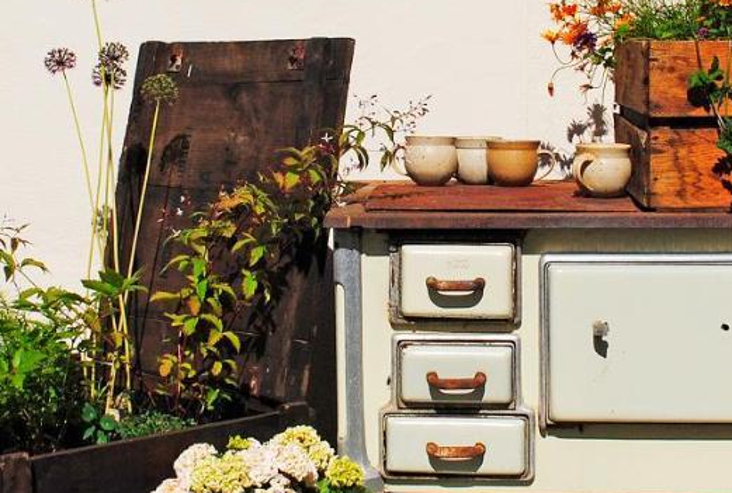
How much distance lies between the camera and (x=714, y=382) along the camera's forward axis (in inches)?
123

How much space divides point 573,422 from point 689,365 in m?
0.26

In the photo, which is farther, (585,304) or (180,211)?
(180,211)

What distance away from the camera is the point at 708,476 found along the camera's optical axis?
3179mm

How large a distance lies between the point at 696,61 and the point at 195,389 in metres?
1.33

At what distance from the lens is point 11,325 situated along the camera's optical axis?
3.26m

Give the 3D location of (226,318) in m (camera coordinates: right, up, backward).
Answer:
(-0.32, -0.16, -3.61)

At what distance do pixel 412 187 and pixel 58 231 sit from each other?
108cm

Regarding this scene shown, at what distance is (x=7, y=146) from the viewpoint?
4217mm

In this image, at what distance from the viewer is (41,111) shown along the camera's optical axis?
420cm

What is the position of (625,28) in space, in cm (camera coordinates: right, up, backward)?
(59, 49, -350)

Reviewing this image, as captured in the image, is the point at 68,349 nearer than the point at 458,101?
Yes

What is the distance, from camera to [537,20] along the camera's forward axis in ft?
13.2

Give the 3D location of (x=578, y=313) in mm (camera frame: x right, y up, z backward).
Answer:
(431, -137, -3156)

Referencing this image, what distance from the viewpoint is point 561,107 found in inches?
159

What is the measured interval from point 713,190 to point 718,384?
0.39 meters

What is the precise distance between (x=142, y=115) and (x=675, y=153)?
4.83 feet

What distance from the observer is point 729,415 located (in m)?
3.13

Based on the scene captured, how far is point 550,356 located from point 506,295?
0.15 meters

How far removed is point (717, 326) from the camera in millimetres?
3119
